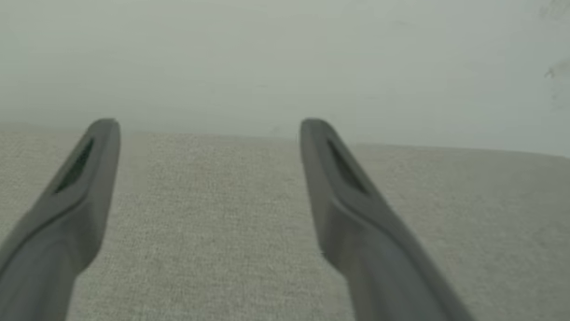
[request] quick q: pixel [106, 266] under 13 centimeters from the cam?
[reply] Nope.
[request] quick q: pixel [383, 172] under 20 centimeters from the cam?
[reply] Nope.
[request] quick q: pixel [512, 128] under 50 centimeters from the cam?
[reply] Nope.
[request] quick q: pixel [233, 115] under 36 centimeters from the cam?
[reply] Nope.
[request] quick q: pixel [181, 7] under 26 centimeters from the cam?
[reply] Nope.
